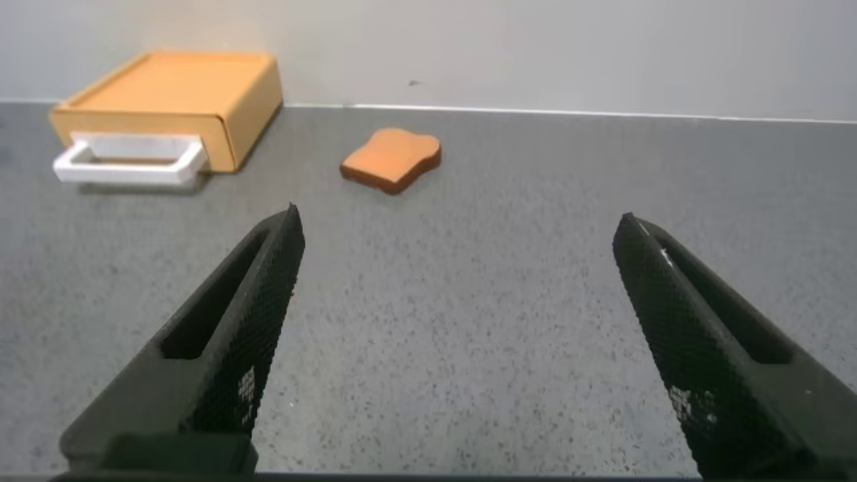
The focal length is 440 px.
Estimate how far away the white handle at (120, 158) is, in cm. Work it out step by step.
Physical span ≈ 15.4 cm
Edges: (59, 156), (205, 161)
Apparent span = sqrt((205 - 59)^2 + (161 - 156)^2) = 146 px
Depth = focal length * physical span / apparent span = 440 * 15.4 / 146 = 46.4 cm
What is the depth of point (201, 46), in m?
0.634
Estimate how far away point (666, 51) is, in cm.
63.4
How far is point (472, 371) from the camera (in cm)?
32.7
